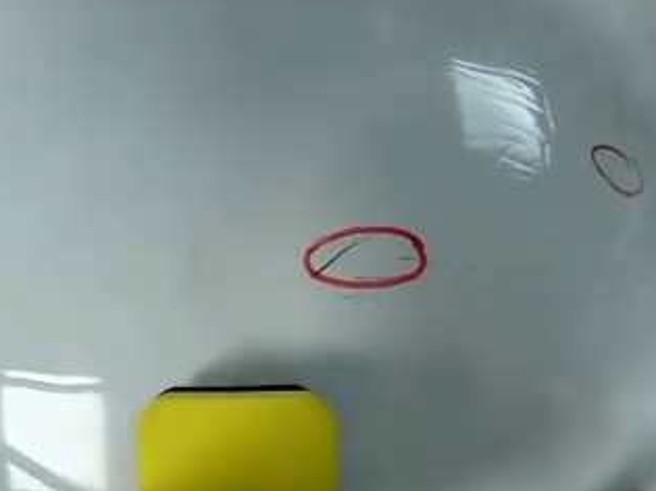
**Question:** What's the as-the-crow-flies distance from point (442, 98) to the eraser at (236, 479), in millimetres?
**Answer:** 159

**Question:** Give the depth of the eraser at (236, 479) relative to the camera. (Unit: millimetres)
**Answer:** 82

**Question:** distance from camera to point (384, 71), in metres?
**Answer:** 0.170

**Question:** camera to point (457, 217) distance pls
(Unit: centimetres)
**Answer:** 16.2

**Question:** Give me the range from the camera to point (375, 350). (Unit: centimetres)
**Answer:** 14.6

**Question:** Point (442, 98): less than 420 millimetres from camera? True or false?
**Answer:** True

